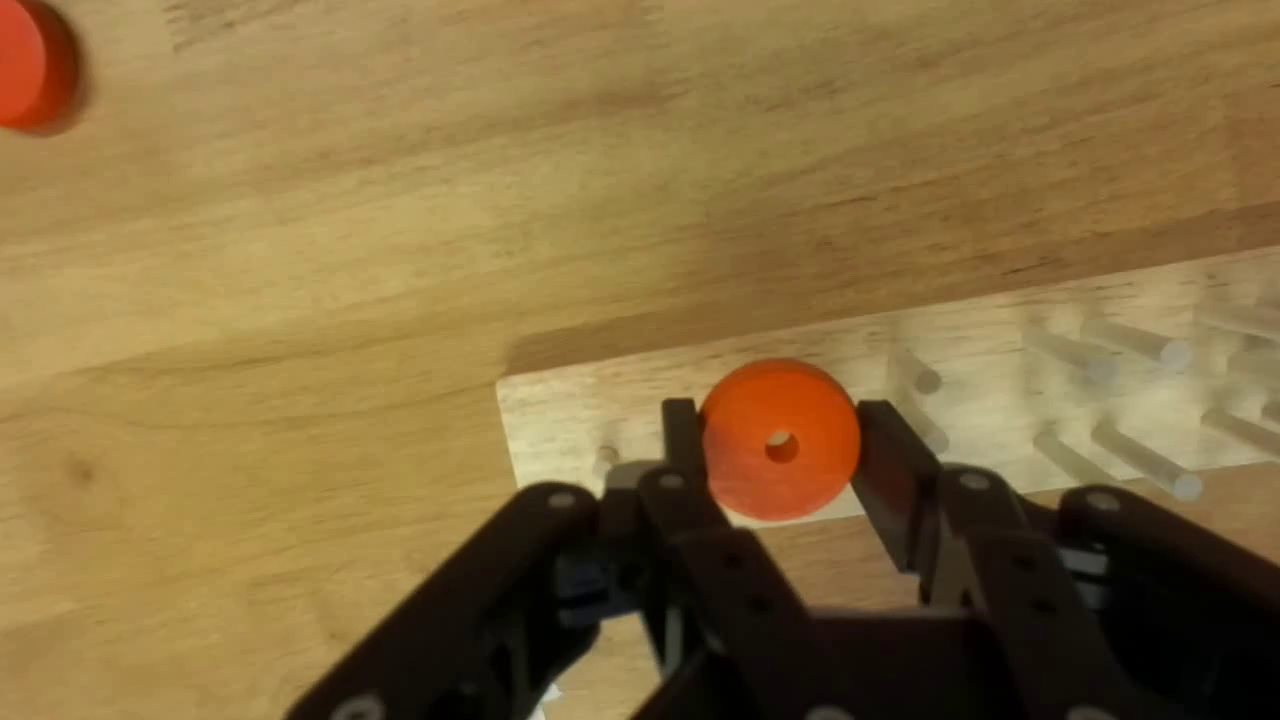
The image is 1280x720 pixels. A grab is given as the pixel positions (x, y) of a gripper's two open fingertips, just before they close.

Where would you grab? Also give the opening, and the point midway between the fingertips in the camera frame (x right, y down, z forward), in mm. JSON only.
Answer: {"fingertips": [[1092, 514], [1141, 394]], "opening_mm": 31, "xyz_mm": [114, 22, 176]}

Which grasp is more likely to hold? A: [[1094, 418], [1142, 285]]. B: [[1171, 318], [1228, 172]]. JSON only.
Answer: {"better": "A", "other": "finger_hits_object"}

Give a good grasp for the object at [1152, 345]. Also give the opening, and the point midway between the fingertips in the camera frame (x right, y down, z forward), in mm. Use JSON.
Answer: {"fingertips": [[1093, 419], [1128, 278]], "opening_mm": 34, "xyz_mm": [110, -3, 173]}

